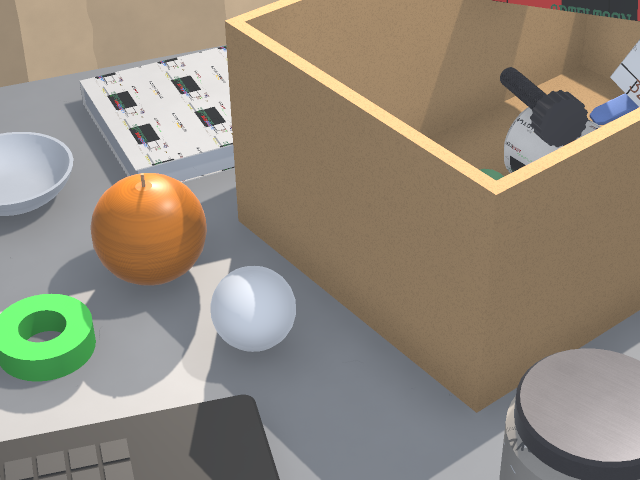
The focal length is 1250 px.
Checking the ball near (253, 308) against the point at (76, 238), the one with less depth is the ball near (253, 308).
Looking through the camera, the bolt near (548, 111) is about 88.9 cm away.
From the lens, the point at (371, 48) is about 93.8 cm away.
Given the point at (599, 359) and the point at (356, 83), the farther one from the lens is the point at (356, 83).
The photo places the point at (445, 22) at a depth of 97.7 cm.
